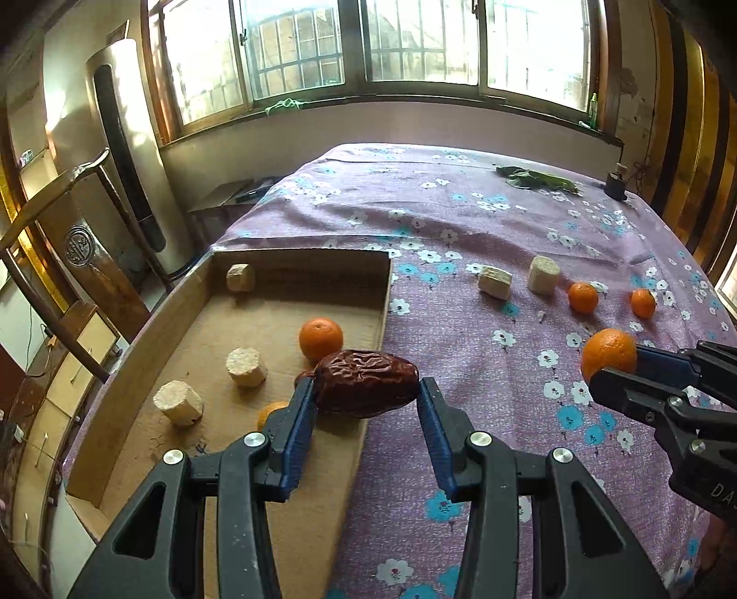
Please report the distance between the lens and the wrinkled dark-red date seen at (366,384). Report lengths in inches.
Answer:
4.1
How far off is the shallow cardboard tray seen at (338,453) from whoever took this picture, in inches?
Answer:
6.5
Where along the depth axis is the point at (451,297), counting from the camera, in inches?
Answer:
10.4
